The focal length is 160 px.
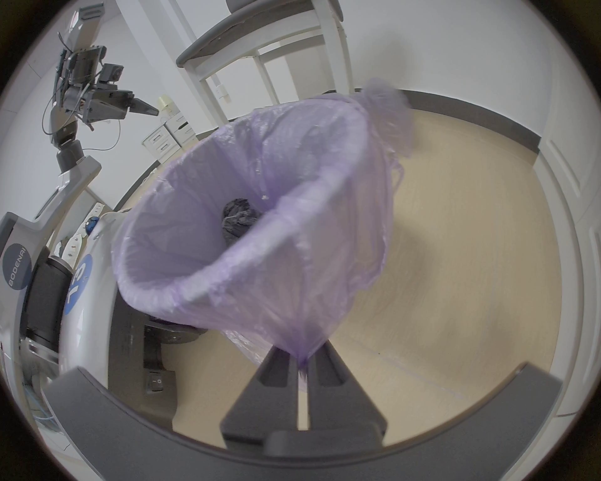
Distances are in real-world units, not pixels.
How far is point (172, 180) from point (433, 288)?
0.399 metres

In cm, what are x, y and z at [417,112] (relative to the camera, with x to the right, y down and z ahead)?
(54.5, -59.9, 51.9)

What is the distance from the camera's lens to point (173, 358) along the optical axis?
0.869 feet

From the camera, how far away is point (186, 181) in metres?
0.167

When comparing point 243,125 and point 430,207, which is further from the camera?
point 430,207

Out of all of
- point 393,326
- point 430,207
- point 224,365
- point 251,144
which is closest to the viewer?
point 251,144

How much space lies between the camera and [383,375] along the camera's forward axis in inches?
6.77

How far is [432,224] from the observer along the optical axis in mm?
262

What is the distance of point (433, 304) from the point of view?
0.197 metres

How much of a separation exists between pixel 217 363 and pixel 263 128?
0.386 metres

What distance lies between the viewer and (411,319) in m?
0.199

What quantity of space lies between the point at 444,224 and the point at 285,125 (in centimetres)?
33.0

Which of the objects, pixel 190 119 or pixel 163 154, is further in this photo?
pixel 163 154

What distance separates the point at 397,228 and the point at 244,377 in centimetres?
38.9

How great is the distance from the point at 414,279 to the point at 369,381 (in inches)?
6.81

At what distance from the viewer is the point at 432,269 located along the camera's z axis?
8.83 inches

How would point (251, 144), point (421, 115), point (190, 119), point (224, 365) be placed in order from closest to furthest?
point (251, 144)
point (224, 365)
point (421, 115)
point (190, 119)

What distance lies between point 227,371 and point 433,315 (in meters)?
0.360

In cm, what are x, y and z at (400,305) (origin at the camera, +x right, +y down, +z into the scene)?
(15.6, 9.8, 21.6)

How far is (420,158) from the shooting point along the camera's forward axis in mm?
360

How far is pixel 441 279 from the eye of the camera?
8.28 inches

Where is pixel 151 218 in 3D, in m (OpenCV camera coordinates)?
(-0.164, -0.025, 0.139)

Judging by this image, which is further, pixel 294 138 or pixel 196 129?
pixel 196 129
